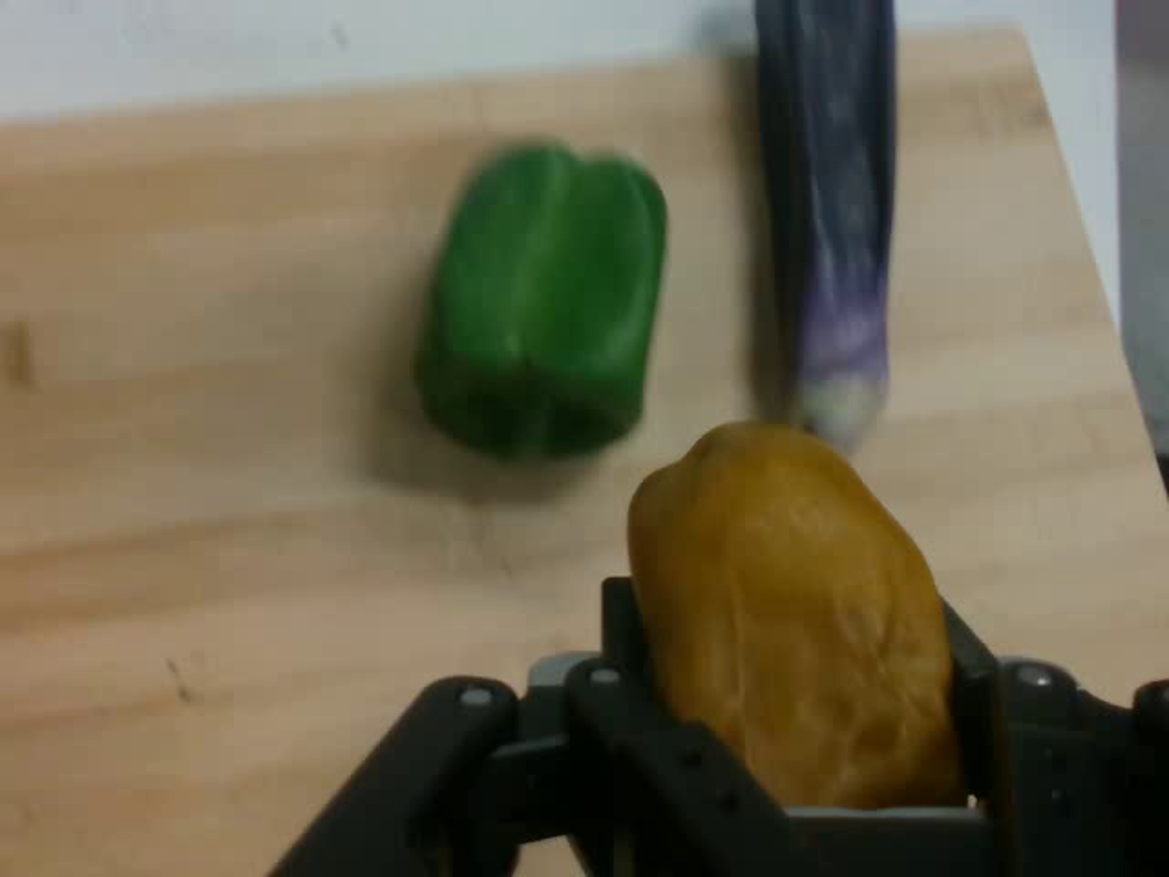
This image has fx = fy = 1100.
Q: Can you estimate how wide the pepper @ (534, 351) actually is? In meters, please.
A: Close to 0.059 m.
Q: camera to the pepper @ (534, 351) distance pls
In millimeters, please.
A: Depth: 287 mm.
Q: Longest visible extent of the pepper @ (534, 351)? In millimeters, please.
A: Maybe 89 mm.
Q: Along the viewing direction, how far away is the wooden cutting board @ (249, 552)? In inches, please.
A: The depth is 12.5 in.
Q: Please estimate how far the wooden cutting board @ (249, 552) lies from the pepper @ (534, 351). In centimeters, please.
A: 10.4 cm
